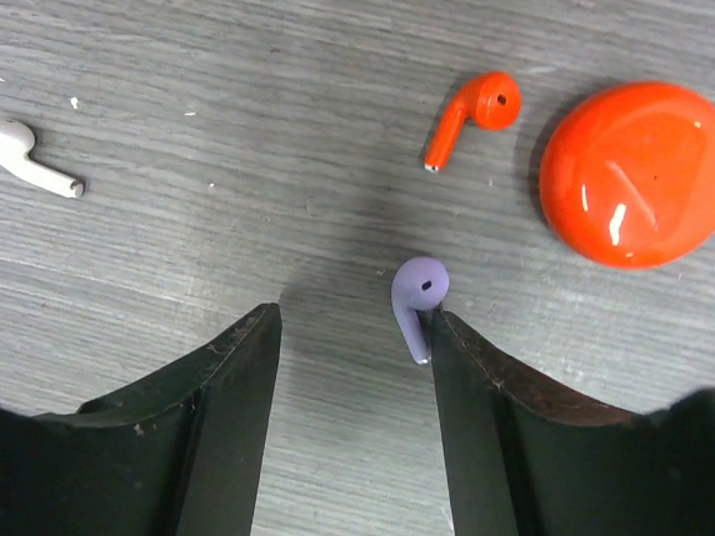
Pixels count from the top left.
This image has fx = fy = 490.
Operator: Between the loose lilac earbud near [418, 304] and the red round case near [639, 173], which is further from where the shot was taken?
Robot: The loose lilac earbud.
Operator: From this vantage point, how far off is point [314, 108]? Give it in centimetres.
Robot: 14.3 cm.
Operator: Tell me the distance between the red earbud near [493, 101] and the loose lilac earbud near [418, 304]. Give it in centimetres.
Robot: 6.0 cm.
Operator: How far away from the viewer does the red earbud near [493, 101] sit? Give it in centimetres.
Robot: 12.9 cm.
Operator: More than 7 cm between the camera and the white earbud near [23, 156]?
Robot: Yes.
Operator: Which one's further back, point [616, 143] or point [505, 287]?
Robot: Point [505, 287].
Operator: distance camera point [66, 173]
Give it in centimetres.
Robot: 15.2 cm.
